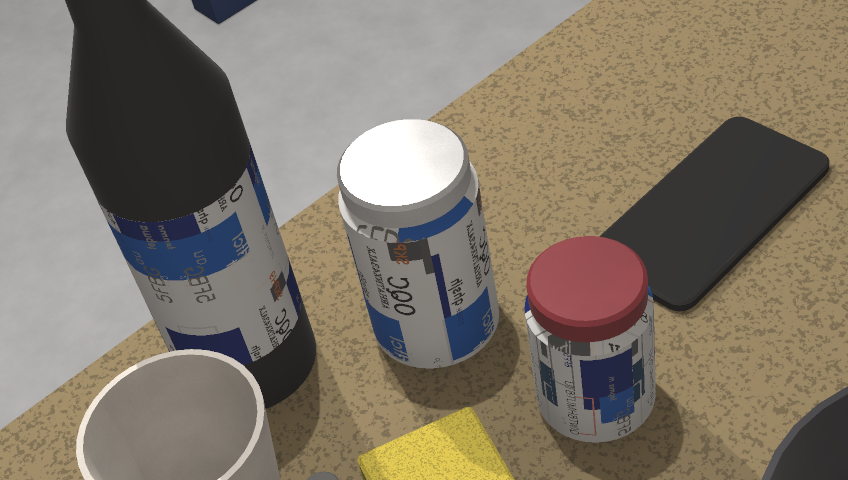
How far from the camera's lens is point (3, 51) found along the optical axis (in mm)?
2143

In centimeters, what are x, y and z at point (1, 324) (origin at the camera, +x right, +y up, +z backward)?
(-57.3, -11.5, -170.1)

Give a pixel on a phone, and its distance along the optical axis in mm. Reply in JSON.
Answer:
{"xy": [716, 208], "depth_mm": 714}

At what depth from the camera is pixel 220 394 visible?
0.57 m

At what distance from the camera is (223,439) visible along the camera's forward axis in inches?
23.49

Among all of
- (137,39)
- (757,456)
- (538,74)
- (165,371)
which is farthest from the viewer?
(538,74)

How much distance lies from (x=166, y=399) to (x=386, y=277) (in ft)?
0.40

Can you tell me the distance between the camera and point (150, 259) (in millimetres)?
587

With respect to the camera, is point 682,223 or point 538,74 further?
point 538,74

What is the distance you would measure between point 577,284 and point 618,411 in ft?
0.24

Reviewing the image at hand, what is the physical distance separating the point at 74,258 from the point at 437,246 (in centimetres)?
126.8

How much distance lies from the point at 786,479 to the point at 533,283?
0.461 feet

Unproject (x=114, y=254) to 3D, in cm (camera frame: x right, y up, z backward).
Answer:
(-43.5, -2.0, -176.2)

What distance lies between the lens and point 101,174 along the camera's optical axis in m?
0.55

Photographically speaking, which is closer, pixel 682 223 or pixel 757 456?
pixel 757 456

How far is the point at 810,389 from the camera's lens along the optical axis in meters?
0.63

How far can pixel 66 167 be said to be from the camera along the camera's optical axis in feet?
6.26

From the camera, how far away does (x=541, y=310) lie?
57.0 centimetres
